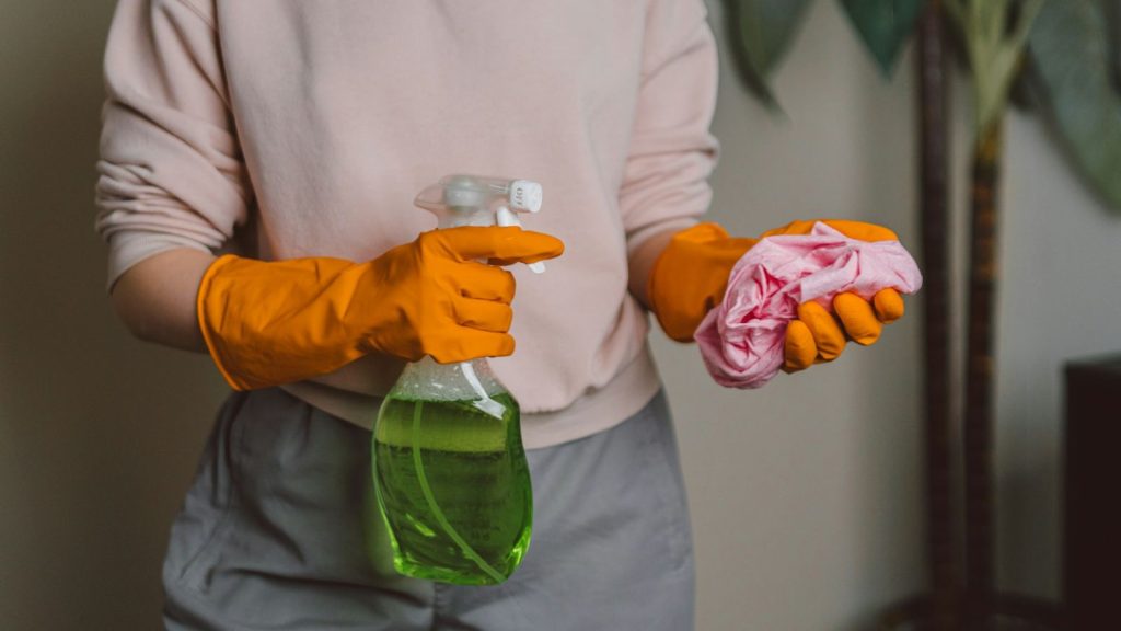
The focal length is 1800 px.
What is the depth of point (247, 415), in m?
1.326
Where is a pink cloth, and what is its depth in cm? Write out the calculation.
Location: (784, 289)
Edges: (701, 353), (898, 242)
Span in pixels = sqrt((898 - 701)**2 + (353 - 242)**2) = 226 px
True span ~ 14.7 cm
Distance = focal length * true span / span in pixels = 1800 * 14.7 / 226 = 117.1 cm
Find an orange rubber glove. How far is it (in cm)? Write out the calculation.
Location: (366, 305)
Edges: (204, 331), (561, 251)
Span in pixels = sqrt((561 - 204)**2 + (331 - 251)**2) = 366 px
True span ~ 23.8 cm
Distance = focal length * true span / span in pixels = 1800 * 23.8 / 366 = 117.0 cm
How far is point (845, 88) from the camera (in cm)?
228.2
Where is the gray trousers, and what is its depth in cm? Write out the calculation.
Location: (338, 550)
Edges: (173, 528), (689, 541)
Span in pixels = sqrt((689 - 173)**2 + (541 - 528)**2) = 516 px
True span ~ 37.4 cm
Distance = focal length * true span / span in pixels = 1800 * 37.4 / 516 = 130.5 cm
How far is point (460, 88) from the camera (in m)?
1.261
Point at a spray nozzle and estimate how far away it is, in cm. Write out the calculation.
Location: (481, 202)
Edges: (417, 195), (541, 208)
Span in pixels = sqrt((541 - 417)**2 + (208 - 195)**2) = 125 px
True span ~ 8.0 cm
Distance = focal length * true span / span in pixels = 1800 * 8.0 / 125 = 115.2 cm
